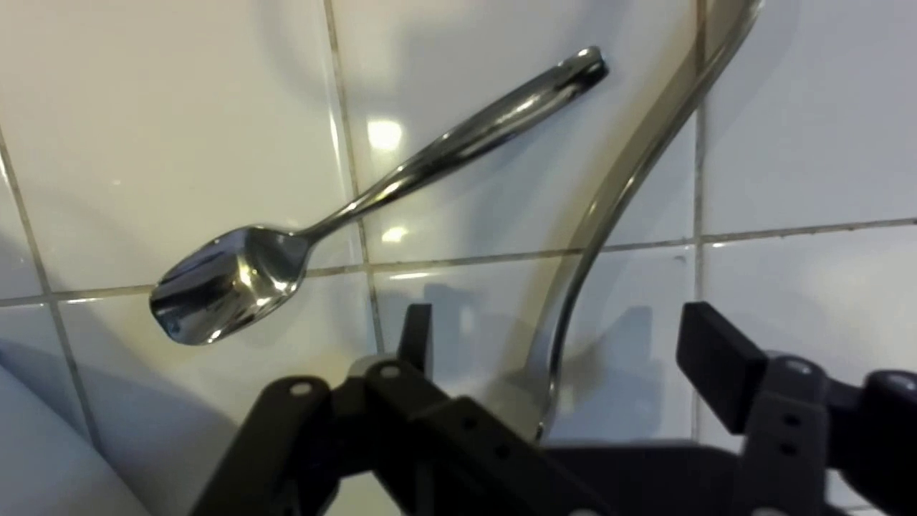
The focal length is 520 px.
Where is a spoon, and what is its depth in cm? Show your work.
Pixel: (443, 152)
Endpoints: (156, 321), (528, 129)
Size in the image = sqrt((528 - 156)**2 + (321 - 129)**2) = 419 px
Actual size ~ 13.4 cm
Distance from the camera = focal length * actual size / size in the image = 520 * 13.4 / 419 = 16.6 cm
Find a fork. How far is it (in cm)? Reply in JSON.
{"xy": [610, 218], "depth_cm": 17.7}
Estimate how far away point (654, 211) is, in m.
0.179
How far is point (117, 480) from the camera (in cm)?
19.5
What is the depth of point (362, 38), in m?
0.165
